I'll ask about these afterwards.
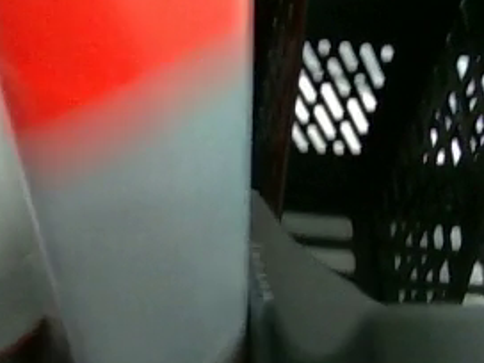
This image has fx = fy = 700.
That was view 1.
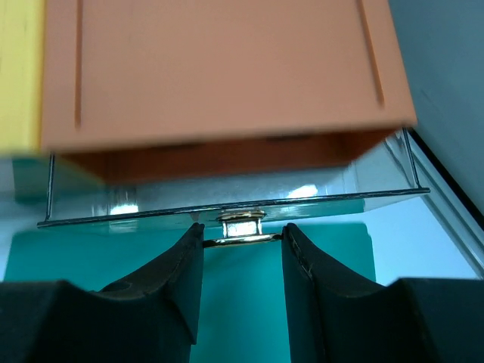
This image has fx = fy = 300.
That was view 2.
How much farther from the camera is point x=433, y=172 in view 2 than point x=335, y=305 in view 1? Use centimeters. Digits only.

22.2

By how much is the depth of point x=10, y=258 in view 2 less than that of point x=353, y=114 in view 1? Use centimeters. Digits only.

15.9

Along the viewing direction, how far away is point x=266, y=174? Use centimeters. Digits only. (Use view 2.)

20.1

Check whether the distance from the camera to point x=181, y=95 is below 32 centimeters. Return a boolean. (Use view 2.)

true

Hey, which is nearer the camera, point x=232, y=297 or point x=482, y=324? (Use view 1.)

point x=482, y=324

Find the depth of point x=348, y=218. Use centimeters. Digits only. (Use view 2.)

27.6

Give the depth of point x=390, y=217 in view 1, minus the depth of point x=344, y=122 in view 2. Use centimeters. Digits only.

28.3

